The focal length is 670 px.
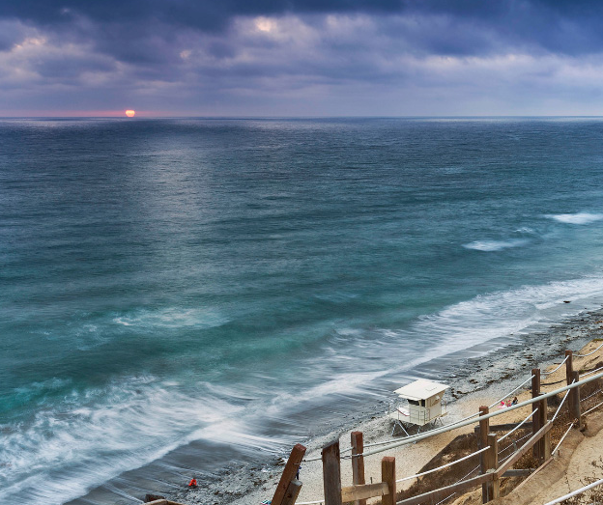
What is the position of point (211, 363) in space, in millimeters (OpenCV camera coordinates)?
(-4078, 5032, 30318)

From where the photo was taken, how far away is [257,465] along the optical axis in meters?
20.9

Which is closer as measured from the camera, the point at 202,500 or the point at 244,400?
the point at 202,500

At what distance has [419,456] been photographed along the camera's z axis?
20377 mm

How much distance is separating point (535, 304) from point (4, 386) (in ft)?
90.1

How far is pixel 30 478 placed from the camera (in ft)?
69.2

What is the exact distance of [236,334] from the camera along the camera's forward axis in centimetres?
3416

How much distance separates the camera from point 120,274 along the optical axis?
159 feet

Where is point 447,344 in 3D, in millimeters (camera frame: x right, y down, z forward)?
(6906, 4333, 31394)

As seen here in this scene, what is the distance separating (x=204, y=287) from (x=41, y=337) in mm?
11911

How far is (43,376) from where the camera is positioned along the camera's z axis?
29.3 m

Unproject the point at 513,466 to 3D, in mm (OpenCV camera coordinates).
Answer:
(3081, 3114, 9528)

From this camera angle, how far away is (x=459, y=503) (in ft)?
30.7

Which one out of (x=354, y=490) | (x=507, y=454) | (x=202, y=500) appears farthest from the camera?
(x=202, y=500)

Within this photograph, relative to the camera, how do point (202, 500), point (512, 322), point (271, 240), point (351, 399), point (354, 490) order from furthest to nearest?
point (271, 240)
point (512, 322)
point (351, 399)
point (202, 500)
point (354, 490)

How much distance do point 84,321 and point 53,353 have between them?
18.6 ft

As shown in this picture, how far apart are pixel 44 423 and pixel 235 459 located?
8.20 meters

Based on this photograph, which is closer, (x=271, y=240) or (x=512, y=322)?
(x=512, y=322)

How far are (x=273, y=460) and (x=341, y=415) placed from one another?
3.68m

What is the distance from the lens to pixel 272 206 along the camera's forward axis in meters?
80.5

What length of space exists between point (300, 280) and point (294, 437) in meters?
22.0

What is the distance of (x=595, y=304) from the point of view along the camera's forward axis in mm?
36594

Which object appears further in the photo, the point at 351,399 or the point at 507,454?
the point at 351,399
